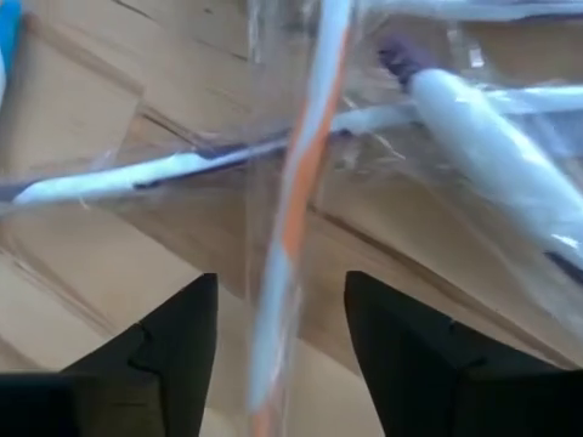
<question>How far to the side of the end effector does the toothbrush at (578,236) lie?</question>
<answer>65 mm to the right.</answer>
